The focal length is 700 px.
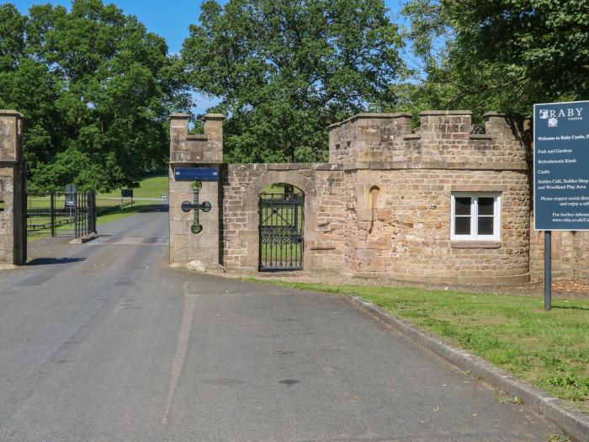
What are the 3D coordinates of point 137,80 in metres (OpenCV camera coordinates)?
(-10.33, -9.25, 46.00)

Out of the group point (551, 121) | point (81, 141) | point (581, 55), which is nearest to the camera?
point (551, 121)

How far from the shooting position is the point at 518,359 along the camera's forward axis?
7531 millimetres

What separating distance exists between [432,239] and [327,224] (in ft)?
9.96

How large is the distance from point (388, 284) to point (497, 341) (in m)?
8.66

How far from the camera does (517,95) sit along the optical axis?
2189 cm

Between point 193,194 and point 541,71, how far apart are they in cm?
925

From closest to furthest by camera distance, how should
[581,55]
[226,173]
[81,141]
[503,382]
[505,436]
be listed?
1. [505,436]
2. [503,382]
3. [581,55]
4. [226,173]
5. [81,141]

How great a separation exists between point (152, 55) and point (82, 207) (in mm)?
24956

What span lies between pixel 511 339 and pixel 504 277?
9.64m

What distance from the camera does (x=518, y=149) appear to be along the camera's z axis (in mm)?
17891

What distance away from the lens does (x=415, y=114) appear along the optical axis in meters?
28.3

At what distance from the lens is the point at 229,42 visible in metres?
40.9

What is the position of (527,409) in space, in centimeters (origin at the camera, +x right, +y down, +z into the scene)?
(204, 165, 612)

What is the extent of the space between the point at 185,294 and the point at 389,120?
7.31 metres

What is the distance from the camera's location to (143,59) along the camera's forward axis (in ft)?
161

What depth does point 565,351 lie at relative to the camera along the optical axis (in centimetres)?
791

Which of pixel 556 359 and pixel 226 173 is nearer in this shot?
pixel 556 359

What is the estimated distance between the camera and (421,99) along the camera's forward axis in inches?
1109

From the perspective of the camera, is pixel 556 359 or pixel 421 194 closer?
pixel 556 359

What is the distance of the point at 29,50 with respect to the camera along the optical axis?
46062mm

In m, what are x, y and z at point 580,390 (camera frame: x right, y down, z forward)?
(2.55, 1.51, 6.24)

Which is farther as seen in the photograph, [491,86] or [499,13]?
[491,86]
